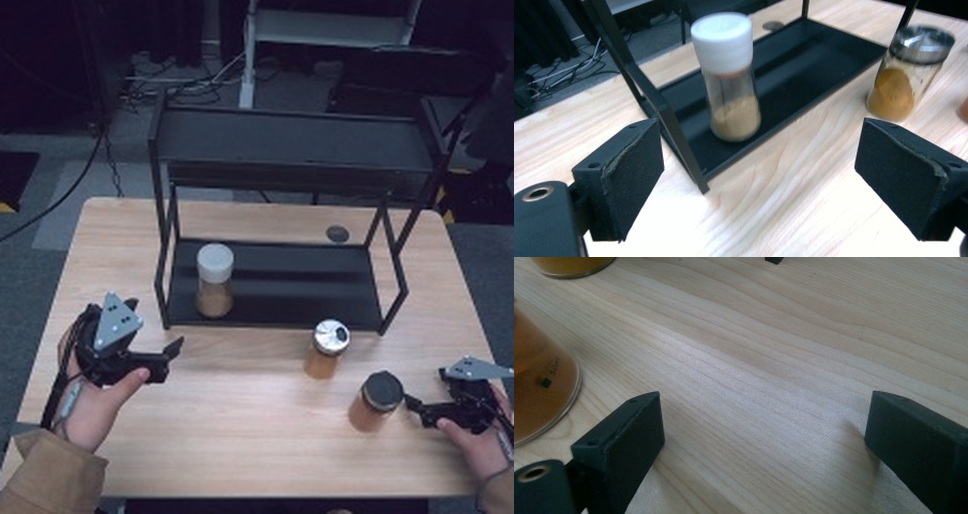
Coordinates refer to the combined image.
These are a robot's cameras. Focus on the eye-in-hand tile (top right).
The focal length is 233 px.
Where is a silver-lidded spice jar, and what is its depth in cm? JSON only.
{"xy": [909, 73], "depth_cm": 26.0}
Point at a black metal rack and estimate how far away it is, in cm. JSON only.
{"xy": [813, 69], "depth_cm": 38.2}
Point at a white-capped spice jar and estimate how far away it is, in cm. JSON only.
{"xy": [726, 75], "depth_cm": 23.0}
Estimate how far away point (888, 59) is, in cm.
27.1
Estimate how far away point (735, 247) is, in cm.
20.1
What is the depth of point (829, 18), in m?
0.53
